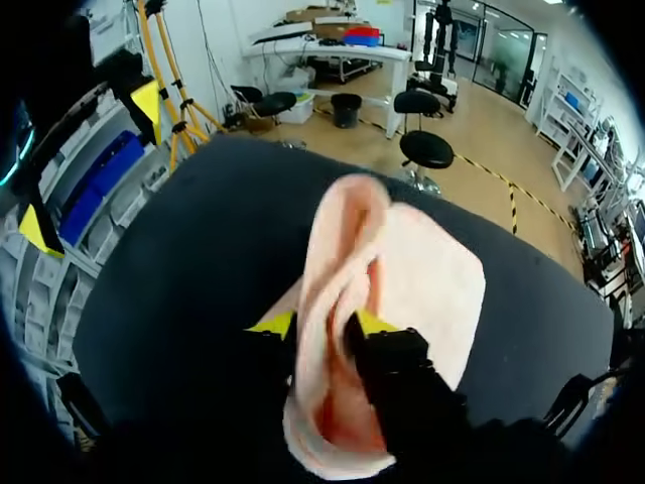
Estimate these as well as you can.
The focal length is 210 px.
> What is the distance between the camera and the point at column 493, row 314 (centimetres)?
Around 18.7 centimetres.
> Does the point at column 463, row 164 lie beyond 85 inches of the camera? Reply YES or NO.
NO.
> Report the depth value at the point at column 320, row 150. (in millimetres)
Around 1447 millimetres.
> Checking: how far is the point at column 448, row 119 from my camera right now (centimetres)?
Around 170.8 centimetres.
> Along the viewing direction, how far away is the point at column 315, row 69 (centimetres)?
Around 198.7 centimetres.
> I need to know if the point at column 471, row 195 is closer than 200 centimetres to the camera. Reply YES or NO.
YES.
